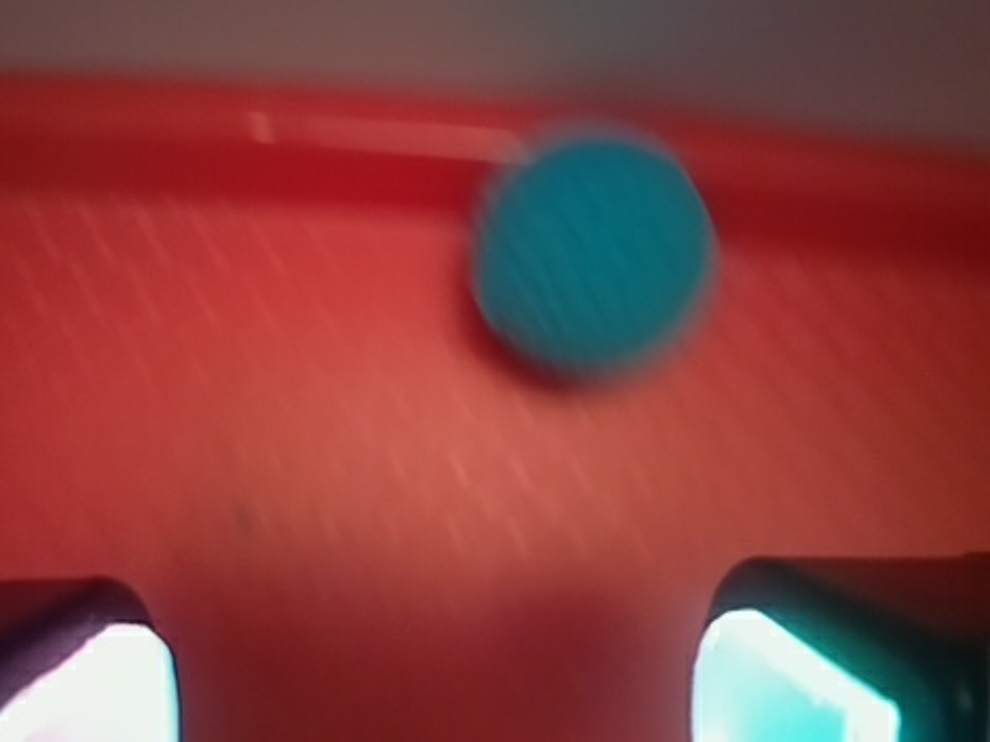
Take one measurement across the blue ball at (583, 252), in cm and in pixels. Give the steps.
Actual size ≈ 4.6 cm
Endpoints: (472, 252), (716, 252)
Size in the image = 716 - 472 = 244 px
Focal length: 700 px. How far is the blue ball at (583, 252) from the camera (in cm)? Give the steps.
Depth = focal length × actual size / size in the image = 700 × 4.6 / 244 = 13.2 cm
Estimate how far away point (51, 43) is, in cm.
15.0
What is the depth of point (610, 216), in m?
0.131
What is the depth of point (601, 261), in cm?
13.0
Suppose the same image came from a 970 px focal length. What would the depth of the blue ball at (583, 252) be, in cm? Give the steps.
Depth = focal length × actual size / size in the image = 970 × 4.6 / 244 = 18.3 cm
